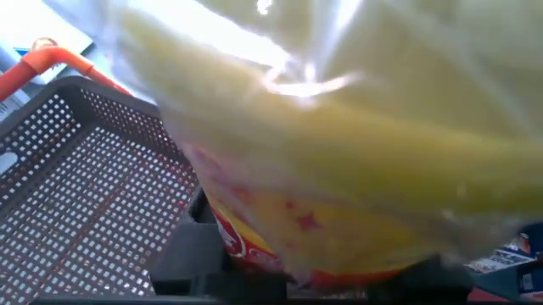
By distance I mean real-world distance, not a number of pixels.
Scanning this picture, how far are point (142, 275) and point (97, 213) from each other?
0.107 m

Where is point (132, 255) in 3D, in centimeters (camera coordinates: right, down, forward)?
(-17.8, 12.9, 35.5)

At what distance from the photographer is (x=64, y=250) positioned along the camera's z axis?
1.165 feet

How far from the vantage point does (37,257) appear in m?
0.352

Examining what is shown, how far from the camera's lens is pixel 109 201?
38.1cm

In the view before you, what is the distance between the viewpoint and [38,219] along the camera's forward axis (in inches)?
14.54

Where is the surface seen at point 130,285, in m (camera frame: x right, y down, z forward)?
(-0.175, 0.163, 0.343)

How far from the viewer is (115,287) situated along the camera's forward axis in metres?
0.341

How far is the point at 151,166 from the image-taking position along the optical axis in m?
0.403

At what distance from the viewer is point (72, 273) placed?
0.344m

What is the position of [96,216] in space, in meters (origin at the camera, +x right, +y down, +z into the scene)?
(-0.236, 0.083, 0.373)

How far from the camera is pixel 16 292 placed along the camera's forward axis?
1.102ft

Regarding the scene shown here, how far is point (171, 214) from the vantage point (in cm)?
37.7

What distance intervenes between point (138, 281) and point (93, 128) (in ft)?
0.783
